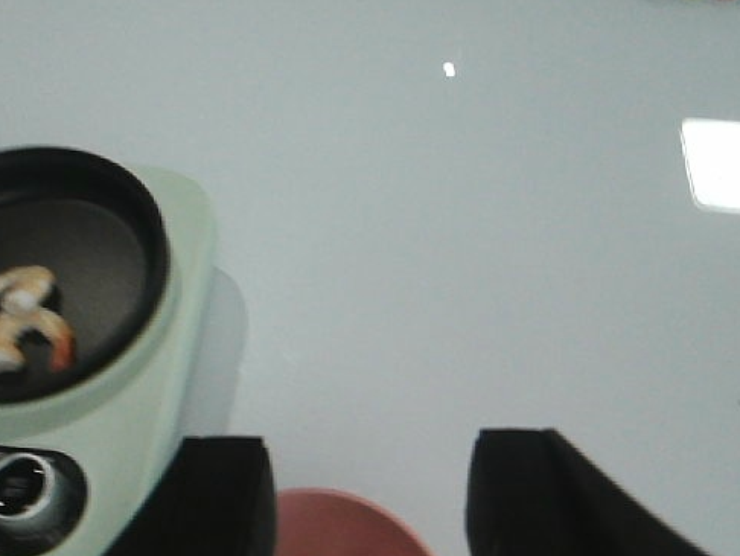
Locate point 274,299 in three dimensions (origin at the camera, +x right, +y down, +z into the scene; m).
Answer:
(-0.062, 0.014, 0.485)

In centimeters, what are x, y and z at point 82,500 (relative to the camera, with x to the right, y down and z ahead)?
(-13.1, 10.1, 34.0)

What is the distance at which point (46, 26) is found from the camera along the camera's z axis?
64.7 centimetres

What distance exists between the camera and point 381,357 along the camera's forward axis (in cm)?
46.0

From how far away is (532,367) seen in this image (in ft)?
1.506

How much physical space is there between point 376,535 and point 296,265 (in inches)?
8.15

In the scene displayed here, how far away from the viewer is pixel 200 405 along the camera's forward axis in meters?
0.437

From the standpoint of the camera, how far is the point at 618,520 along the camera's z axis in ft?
0.283

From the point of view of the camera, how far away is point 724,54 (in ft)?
2.121

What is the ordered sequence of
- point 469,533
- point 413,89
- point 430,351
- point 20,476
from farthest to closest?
point 413,89 → point 430,351 → point 20,476 → point 469,533

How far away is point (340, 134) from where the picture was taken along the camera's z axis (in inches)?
22.82

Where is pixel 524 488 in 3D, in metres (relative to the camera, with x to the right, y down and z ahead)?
(0.020, 0.028, 0.099)

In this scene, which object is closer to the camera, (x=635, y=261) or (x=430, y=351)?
(x=430, y=351)

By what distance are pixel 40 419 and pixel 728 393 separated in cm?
38.3

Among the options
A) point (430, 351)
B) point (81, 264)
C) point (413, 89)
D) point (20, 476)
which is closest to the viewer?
point (20, 476)

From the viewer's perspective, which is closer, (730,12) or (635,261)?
(635,261)

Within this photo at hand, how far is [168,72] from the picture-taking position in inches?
24.31

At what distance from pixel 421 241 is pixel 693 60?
0.309 m

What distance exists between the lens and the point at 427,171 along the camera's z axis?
0.558m

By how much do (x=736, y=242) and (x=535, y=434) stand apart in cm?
47.2

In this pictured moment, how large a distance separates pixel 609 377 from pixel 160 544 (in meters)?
0.409

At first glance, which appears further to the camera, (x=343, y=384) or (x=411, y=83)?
(x=411, y=83)

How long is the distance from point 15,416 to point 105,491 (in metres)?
0.062
